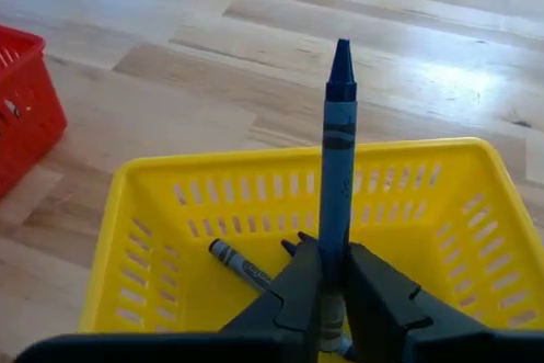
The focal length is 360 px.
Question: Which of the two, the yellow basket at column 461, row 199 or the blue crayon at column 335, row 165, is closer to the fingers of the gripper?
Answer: the blue crayon

